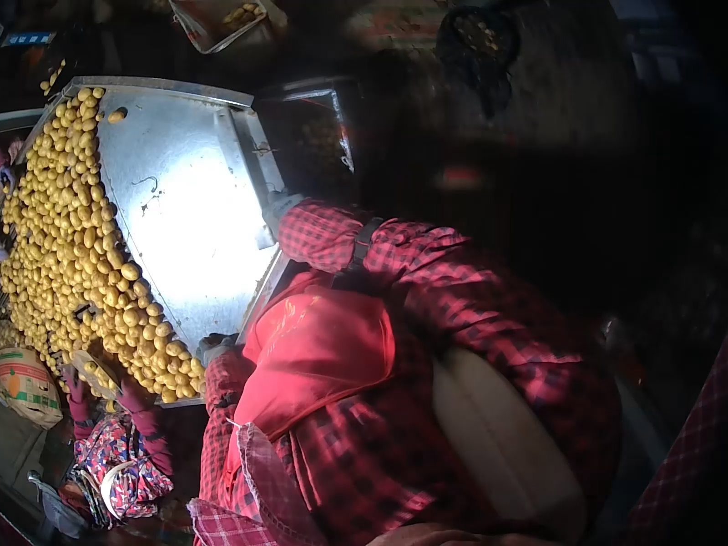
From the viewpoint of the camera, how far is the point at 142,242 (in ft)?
1.695

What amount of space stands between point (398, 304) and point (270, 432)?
0.629 feet

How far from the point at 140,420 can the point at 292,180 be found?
1.001 meters

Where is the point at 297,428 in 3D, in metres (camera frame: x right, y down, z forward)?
(-0.041, 0.103, 0.160)

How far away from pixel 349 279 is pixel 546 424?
0.317 m

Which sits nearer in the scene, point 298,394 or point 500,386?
point 500,386

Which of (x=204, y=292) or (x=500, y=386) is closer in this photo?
(x=500, y=386)

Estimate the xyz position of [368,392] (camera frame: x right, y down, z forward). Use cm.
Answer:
(0.4, 7.6, 16.8)

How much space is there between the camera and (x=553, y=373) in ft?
0.410

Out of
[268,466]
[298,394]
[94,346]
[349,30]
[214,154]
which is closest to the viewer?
[268,466]

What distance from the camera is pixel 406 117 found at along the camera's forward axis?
3.583ft

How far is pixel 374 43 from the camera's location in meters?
0.914

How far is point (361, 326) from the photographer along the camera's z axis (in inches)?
9.57

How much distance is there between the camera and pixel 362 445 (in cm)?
12.5

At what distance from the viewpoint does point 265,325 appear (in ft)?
1.474

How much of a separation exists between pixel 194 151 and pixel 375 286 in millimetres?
464

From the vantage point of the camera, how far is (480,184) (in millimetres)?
1219

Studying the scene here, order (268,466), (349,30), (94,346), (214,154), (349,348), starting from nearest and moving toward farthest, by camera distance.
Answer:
(268,466), (349,348), (214,154), (94,346), (349,30)

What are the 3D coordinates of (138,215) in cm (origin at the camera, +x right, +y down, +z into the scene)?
(-52.5, -13.7, 48.9)

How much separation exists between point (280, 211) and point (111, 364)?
0.767 m

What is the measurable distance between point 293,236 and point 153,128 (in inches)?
17.17

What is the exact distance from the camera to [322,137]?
0.946m

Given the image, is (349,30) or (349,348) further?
(349,30)
